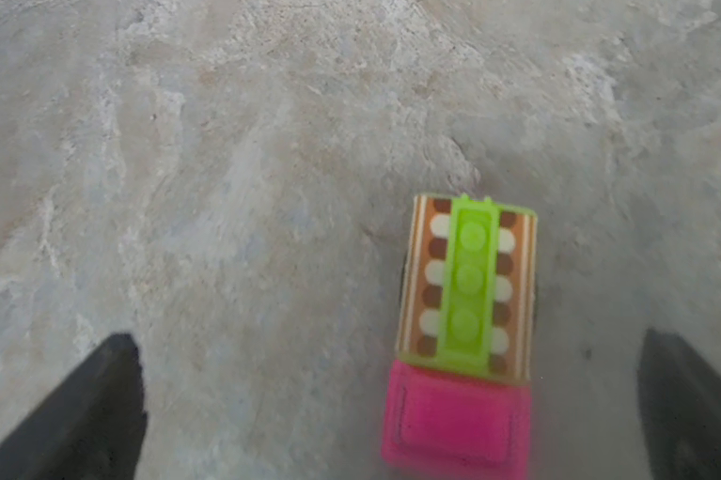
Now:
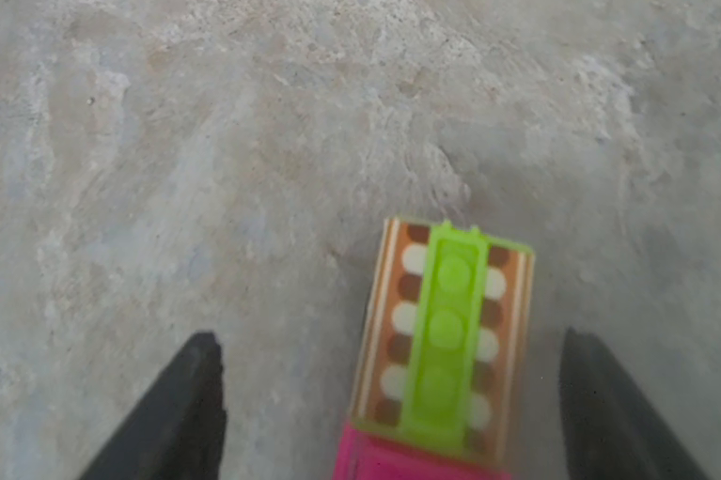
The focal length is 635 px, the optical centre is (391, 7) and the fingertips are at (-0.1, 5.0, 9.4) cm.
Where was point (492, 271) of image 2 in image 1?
[503, 231]
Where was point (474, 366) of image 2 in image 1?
[493, 306]
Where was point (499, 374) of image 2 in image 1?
[514, 311]
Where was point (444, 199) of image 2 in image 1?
[457, 182]
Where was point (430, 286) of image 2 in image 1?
[454, 246]
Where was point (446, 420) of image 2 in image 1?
[473, 349]
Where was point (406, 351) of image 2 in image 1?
[438, 298]
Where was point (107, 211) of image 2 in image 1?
[174, 209]
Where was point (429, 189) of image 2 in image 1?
[444, 174]
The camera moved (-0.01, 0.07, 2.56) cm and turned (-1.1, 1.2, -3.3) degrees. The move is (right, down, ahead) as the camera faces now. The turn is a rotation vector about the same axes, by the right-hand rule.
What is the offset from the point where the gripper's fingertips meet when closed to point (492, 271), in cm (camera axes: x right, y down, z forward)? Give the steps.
In image 1: (503, 231)
Lens distortion: small
With the camera's turn undone = (503, 231) rotated by (1.1, -1.2, 3.3) degrees = (476, 222)
Parallax in y = 222 - 271 = -49 px
Pixels from centre = 222 - 7 = 215 px
Depth = (focal length × move down - pixels from centre × move ahead) / parallax = (635 × 0.07 - 215 × 2.56) / (-49) = (44.45 - 550.4) / (-49) = -505.95 / (-49) = 10.3 cm
Right of the camera ≈ 1.6 cm
Down from the camera ≈ 4.0 cm
Offset = (right, down, depth) - fingertips = (1.6, 4.0, 10.3) - (-0.1, 5.0, 9.4) = (1.7, -1.0, 0.9) cm
Would closing now pinch that exact spot? maybe
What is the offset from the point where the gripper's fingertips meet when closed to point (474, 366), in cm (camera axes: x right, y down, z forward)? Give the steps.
In image 1: (493, 306)
Lens distortion: small
With the camera's turn undone = (493, 306) rotated by (1.1, -1.2, 3.3) degrees = (462, 295)
Parallax in y = 295 - 366 = -71 px
Pixels from centre = 295 - 7 = 288 px
Depth = (focal length × move down - pixels from centre × move ahead) / parallax = (635 × 0.07 - 288 × 2.56) / (-71) = (44.45 - 737.28) / (-71) = -692.83 / (-71) = 9.8 cm
Right of the camera ≈ 1.3 cm
Down from the camera ≈ 5.2 cm
Offset = (right, down, depth) - fingertips = (1.3, 5.2, 9.8) - (-0.1, 5.0, 9.4) = (1.4, 0.2, 0.4) cm
Would closing now pinch that exact spot? yes
